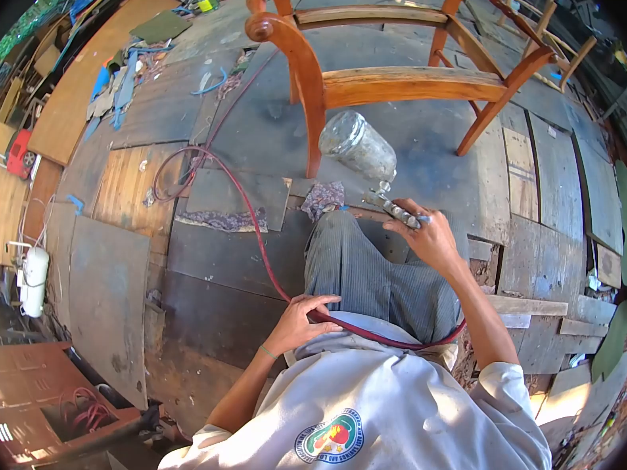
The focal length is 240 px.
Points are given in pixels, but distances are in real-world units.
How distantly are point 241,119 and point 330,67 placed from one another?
463mm

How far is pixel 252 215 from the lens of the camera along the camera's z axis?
2.437ft

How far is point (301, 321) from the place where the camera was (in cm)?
41.3

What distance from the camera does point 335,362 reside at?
347mm

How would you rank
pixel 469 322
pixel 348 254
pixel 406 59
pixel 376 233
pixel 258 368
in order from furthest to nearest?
1. pixel 406 59
2. pixel 376 233
3. pixel 348 254
4. pixel 258 368
5. pixel 469 322

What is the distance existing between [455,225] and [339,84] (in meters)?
0.391

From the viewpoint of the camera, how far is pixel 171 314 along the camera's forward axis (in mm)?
836

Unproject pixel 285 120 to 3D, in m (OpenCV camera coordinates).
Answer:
(-0.103, -0.432, 0.841)

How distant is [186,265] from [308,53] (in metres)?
0.821

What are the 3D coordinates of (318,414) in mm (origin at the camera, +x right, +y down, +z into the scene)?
(7, 220, 239)

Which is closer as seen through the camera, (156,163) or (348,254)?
(348,254)

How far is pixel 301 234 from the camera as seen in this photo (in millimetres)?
753

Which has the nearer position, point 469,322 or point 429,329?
point 469,322

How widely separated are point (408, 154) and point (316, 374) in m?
0.746

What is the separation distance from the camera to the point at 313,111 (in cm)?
44.7

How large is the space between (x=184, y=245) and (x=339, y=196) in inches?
23.73

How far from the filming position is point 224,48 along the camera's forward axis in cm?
108.4

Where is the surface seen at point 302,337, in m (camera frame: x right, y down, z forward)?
(-0.018, 0.181, 0.404)

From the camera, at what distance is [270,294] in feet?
2.573

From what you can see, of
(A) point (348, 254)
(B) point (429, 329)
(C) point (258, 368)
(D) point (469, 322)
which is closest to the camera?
(D) point (469, 322)

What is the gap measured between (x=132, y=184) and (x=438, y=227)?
1.283m

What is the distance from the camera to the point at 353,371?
0.328m

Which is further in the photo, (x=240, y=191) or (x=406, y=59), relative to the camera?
(x=406, y=59)
